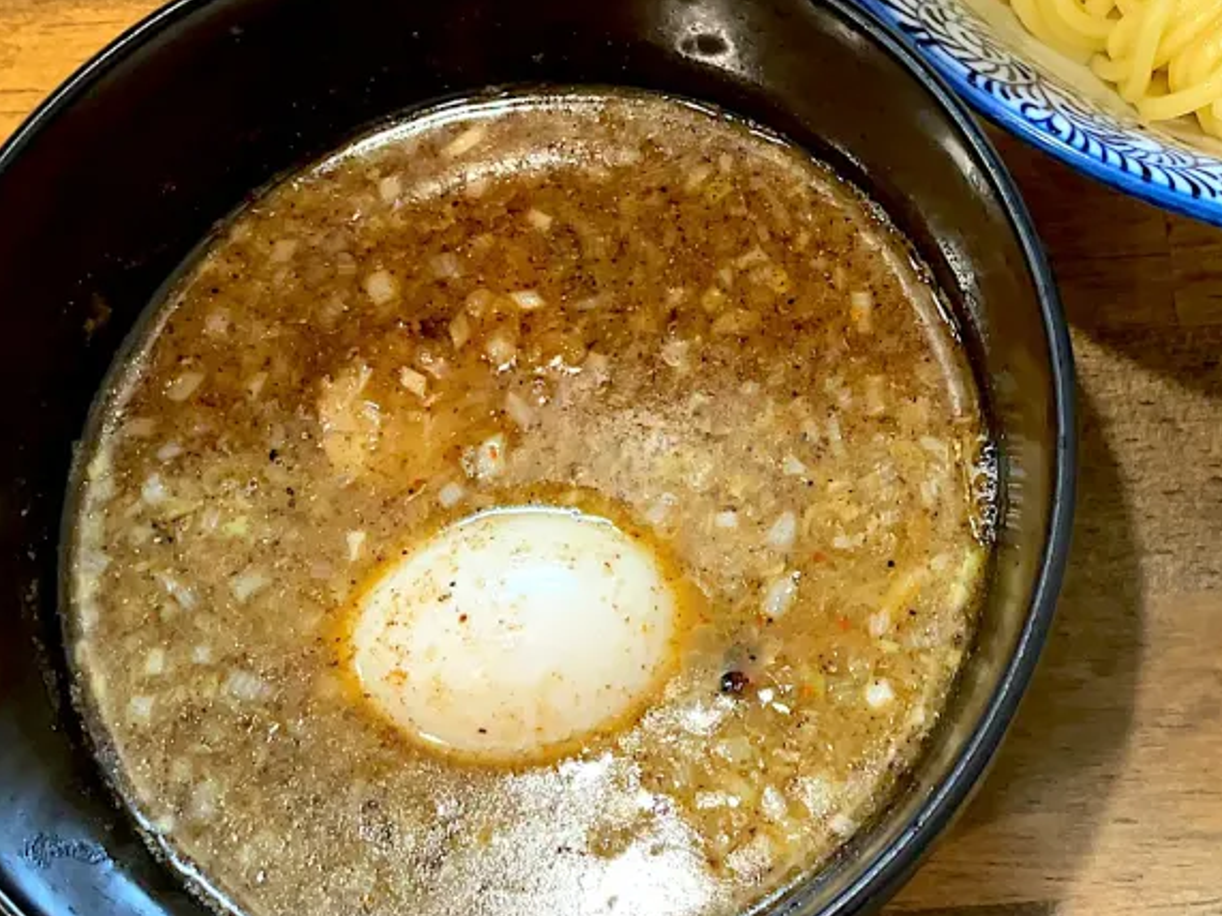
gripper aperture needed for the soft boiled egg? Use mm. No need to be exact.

46

